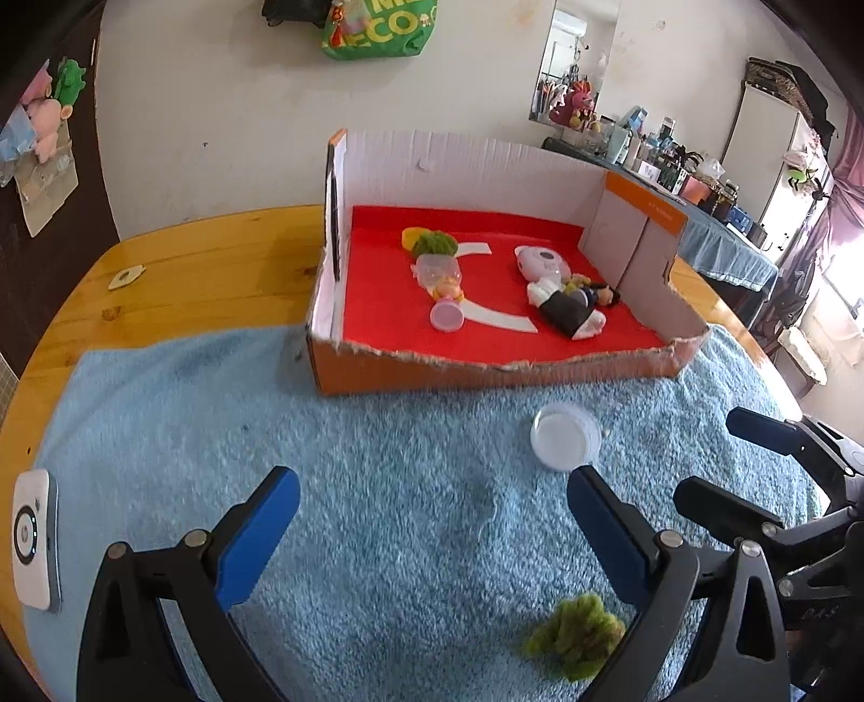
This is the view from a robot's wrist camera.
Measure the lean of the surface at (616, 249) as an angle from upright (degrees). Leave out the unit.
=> 5
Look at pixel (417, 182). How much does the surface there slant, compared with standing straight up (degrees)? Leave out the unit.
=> 6
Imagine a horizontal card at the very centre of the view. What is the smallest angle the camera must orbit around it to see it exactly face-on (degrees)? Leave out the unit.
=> 44
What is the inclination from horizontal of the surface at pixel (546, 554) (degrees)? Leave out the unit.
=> 4
